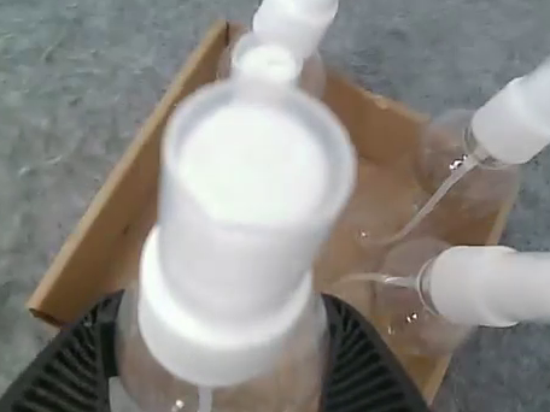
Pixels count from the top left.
Which of the two, the point at (386, 80) or the cardboard box @ (120, 222), is further from the camera? It would be the point at (386, 80).
What depth would a depth sensor at the camera report for the point at (9, 370) in centimetres? Looks like 24.5 cm.
Of the two, the point at (530, 347) and the point at (427, 357), which is closest to the camera? That's the point at (427, 357).
Let me know the depth of the point at (116, 365). Measure in centimetres. Maybe 11.3 cm.
